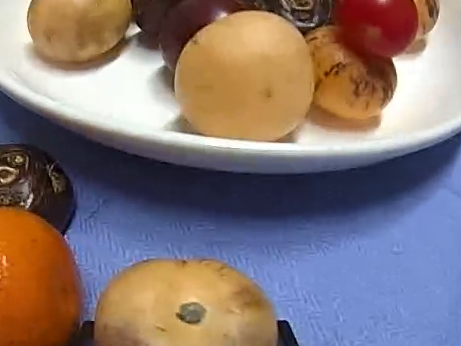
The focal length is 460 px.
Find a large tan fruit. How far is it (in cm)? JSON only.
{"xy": [184, 337], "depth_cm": 9.7}
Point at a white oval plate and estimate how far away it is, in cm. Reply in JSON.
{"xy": [118, 103], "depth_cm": 17.3}
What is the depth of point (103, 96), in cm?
17.6
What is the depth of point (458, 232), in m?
0.149
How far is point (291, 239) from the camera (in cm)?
14.8
